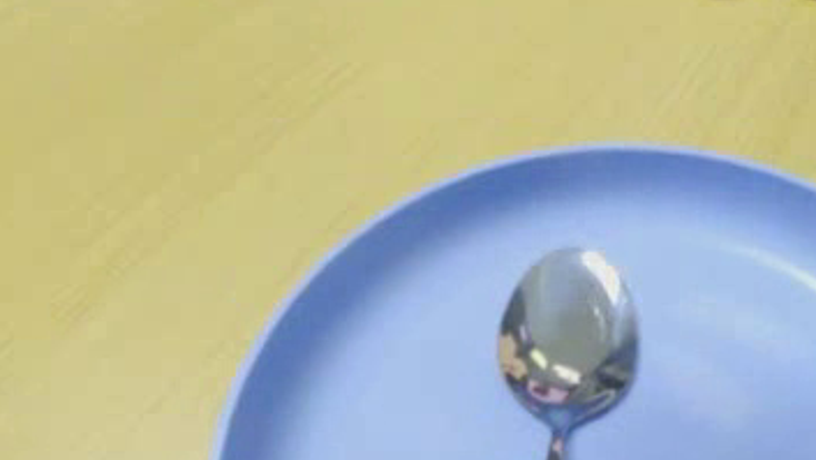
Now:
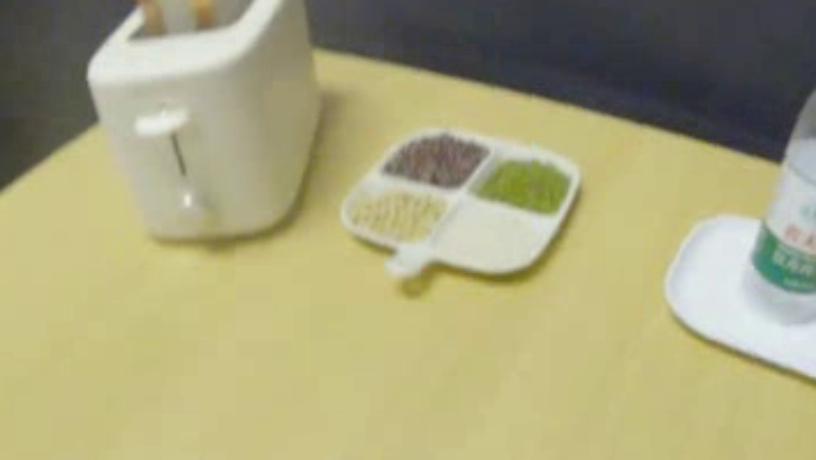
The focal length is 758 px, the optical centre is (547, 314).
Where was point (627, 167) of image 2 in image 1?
out of view
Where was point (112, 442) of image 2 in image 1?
[265, 133]
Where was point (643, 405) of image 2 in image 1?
out of view
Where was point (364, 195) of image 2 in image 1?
out of view
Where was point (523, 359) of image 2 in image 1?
out of view
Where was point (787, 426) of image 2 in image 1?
out of view
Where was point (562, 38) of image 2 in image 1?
out of view
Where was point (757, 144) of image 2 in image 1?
out of view
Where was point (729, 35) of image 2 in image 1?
out of view
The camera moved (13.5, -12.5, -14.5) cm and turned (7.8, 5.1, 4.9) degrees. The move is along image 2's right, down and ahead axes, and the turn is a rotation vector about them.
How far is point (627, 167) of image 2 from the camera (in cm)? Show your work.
In image 1: out of view, so can't triangulate
Estimated depth ≈ 63.3 cm
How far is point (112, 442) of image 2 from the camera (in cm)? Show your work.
In image 1: (265, 133)
Lens distortion: too large to triangulate
Estimated depth ≈ 41.3 cm
